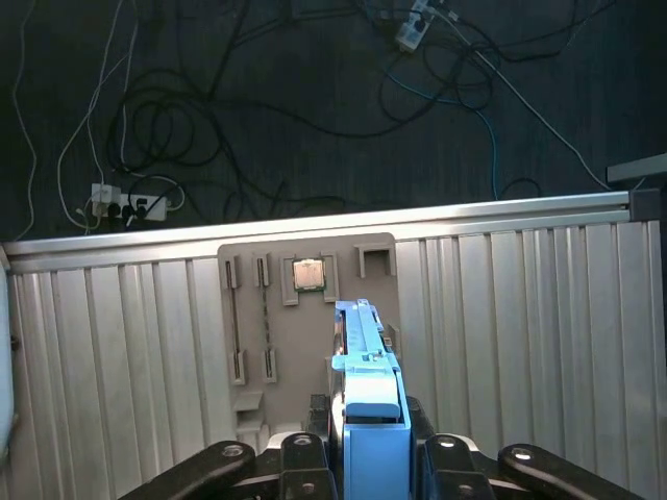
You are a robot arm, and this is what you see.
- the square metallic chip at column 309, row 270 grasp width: 0.034 m
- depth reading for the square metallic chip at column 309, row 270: 0.471 m
